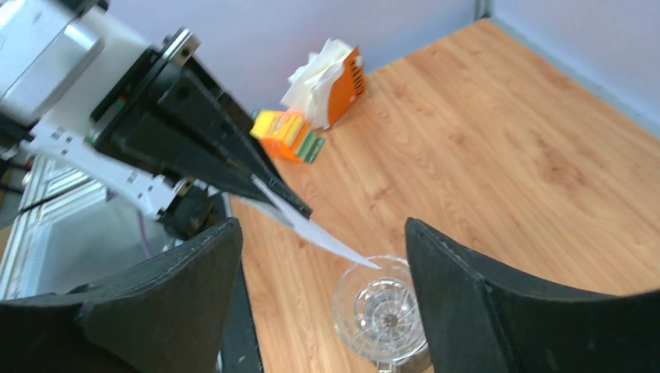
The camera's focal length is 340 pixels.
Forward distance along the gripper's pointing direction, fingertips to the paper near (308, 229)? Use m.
0.041 m
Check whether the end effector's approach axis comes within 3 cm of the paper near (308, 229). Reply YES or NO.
NO
